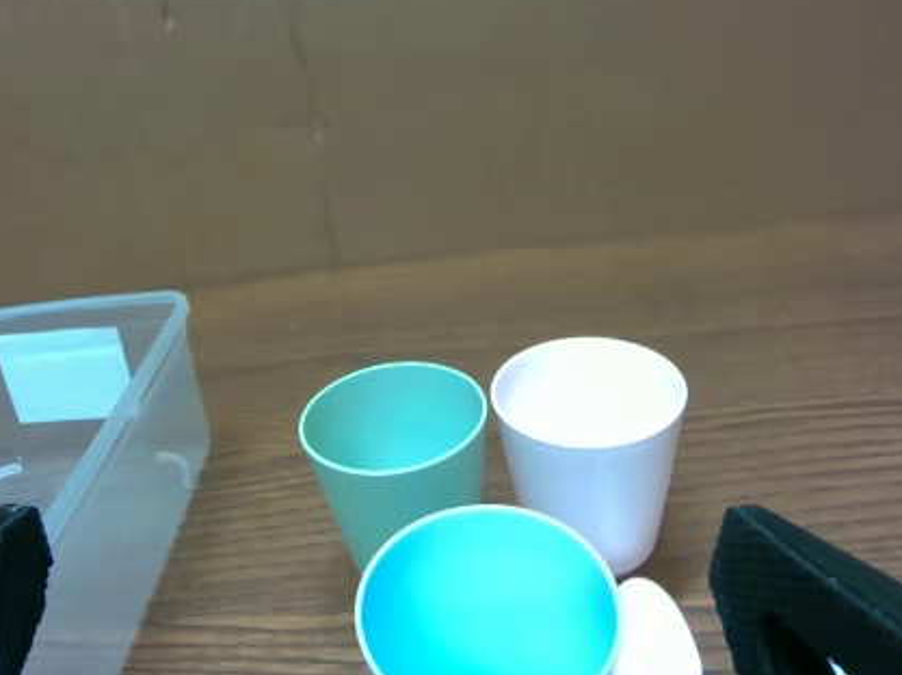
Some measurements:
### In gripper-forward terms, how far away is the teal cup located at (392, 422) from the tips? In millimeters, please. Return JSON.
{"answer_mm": 204}

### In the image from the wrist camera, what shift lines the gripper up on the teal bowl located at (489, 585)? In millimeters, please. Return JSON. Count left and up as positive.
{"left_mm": -41, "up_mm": -121}

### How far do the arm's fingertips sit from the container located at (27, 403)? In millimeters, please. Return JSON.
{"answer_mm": 397}

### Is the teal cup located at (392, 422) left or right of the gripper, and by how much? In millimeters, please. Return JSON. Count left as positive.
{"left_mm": -9}

